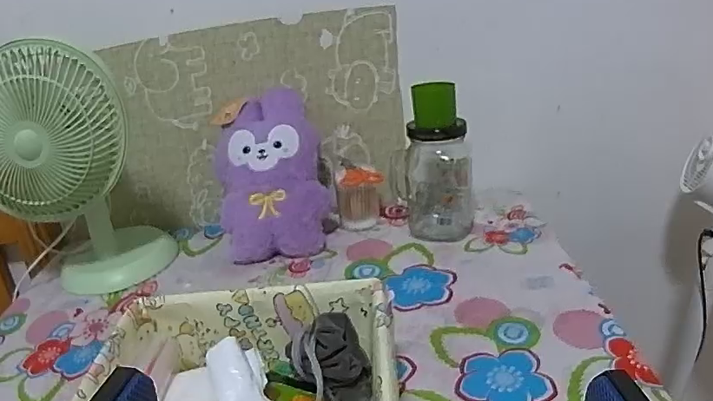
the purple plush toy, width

12.3 cm

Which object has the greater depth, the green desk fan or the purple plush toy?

the purple plush toy

